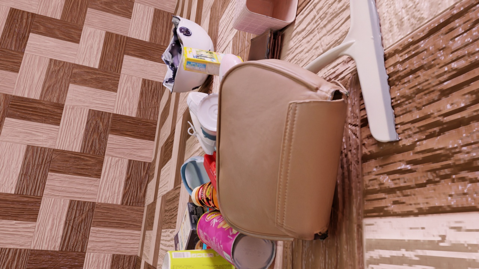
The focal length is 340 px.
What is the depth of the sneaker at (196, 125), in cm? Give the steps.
Edges: (194, 91), (206, 153)
Physical span across the line of sight ≈ 16.5 cm
Span in the image = √((206 − 194)² + (153 − 91)²) = 63 px
Depth = focal length × physical span ÷ span in the image = 340 × 16.5 ÷ 63 = 89.0 cm
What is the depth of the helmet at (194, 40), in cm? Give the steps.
Edges: (193, 21), (178, 92)
Physical span across the line of sight ≈ 23.7 cm
Span in the image = √((193 − 178)² + (92 − 21)²) = 73 px
Depth = focal length × physical span ÷ span in the image = 340 × 23.7 ÷ 73 = 110.4 cm
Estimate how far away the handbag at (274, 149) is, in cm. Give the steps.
Edges: (282, 60), (282, 239)
Physical span across the line of sight ≈ 20.7 cm
Span in the image = 239 − 60 = 179 px
Depth = focal length × physical span ÷ span in the image = 340 × 20.7 ÷ 179 = 39.3 cm
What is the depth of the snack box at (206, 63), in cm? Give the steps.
Edges: (182, 55), (221, 61)
Physical span across the line of sight ≈ 8.8 cm
Span in the image = √((221 − 182)² + (61 − 55)²) = 39 px
Depth = focal length × physical span ÷ span in the image = 340 × 8.8 ÷ 39 = 76.7 cm
